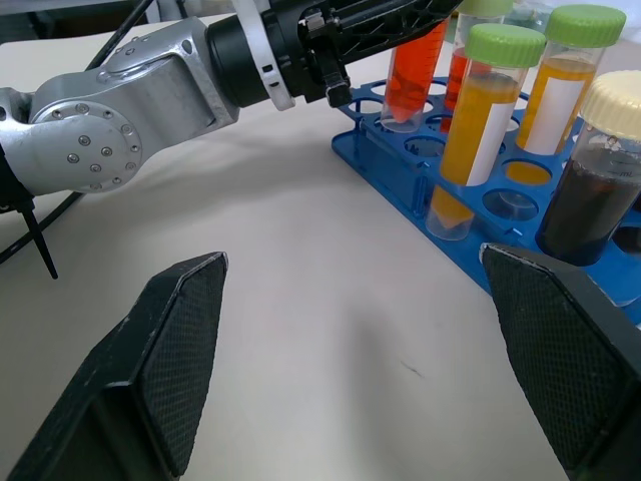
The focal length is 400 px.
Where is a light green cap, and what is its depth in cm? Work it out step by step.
Pixel: (495, 44)
Edges: (468, 39), (542, 52)
Span in pixels = sqrt((542 - 468)^2 + (52 - 39)^2) = 75 px
Physical span: about 3.5 cm
Depth = focal length * physical span / span in pixels = 400 * 3.5 / 75 = 18.7 cm
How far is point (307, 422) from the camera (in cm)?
16.8
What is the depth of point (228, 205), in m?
0.285
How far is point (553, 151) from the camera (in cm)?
25.0
